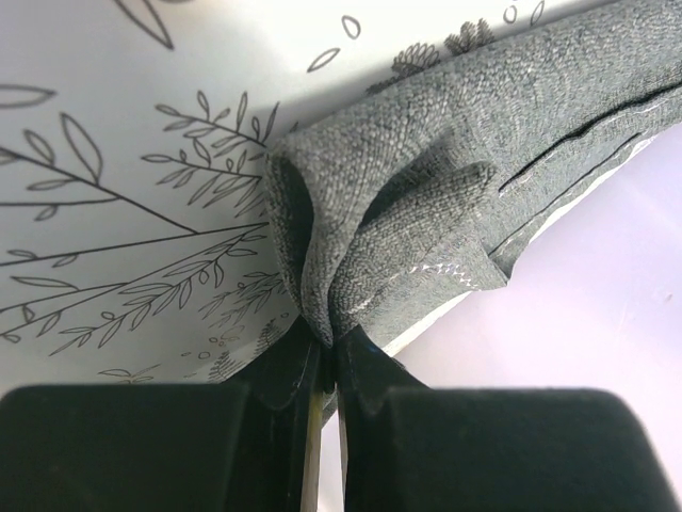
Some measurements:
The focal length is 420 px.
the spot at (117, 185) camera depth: 0.053 m.
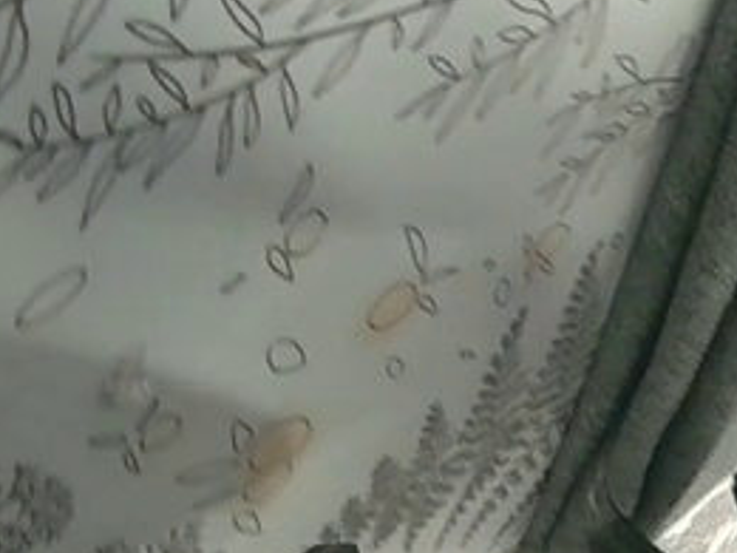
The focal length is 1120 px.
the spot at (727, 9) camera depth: 0.162 m.
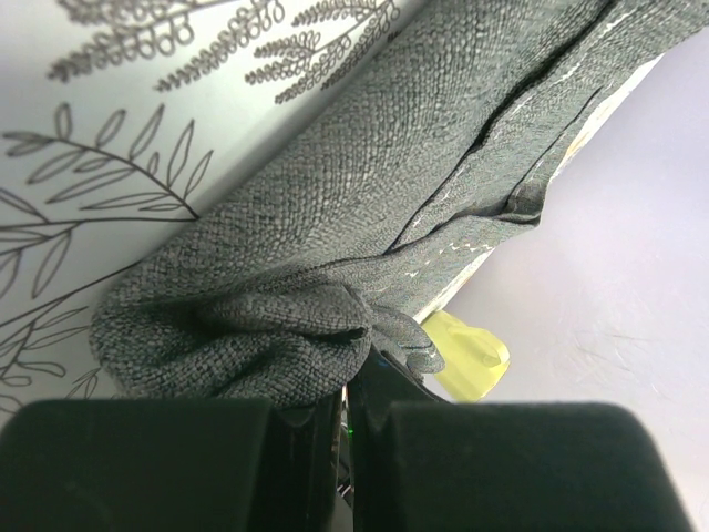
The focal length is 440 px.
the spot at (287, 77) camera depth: 0.060 m.
